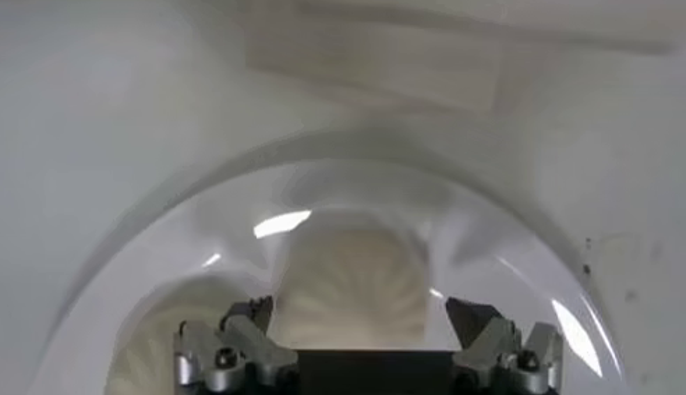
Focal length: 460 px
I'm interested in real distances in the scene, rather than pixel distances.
The spot at (568, 32) is how far from the spot at (378, 197)? Round it.
Answer:
17 cm.
Give me the range from the camera to the spot at (110, 110). Round it.
Answer:
27 cm.
Determine whether the spot at (296, 168) is positioned at a distance of less than 50 cm from the camera. Yes or no?
Answer:
Yes.
the depth at the spot at (568, 32)? Round it.
Answer:
30 cm.
Please verify whether the lens is less than 15 cm from the spot at (375, 161). Yes or no?
Answer:
No.
Compute the norm of the vector from the spot at (122, 328) to the spot at (375, 161). Round it.
Answer:
16 cm.
